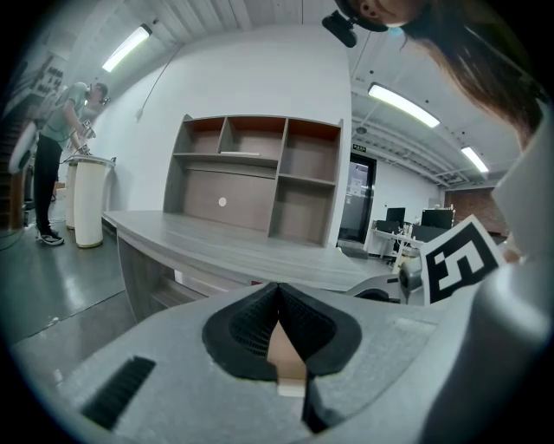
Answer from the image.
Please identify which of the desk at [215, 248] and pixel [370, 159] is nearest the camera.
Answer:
the desk at [215, 248]
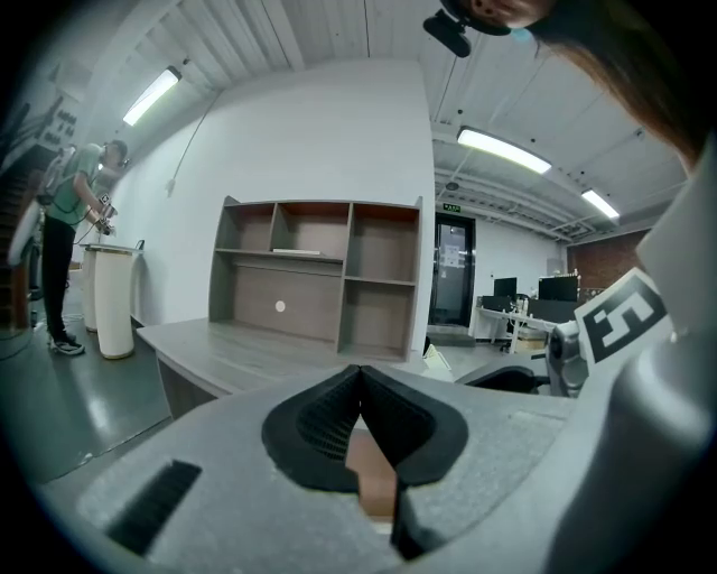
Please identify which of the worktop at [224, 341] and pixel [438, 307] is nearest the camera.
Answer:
the worktop at [224, 341]
